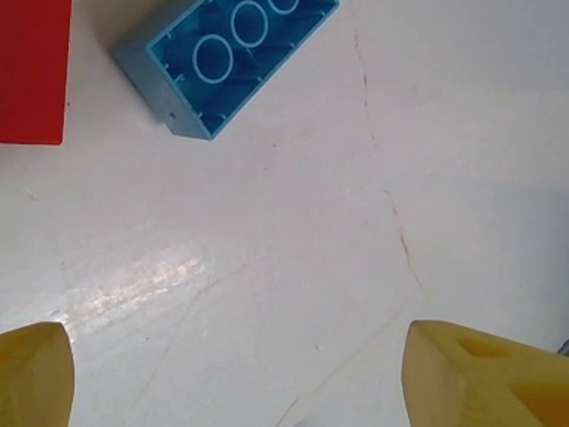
Query: Please find the distance between the light blue lego @ (207, 49) and the gripper's fingertips.
Result: 3.5 in
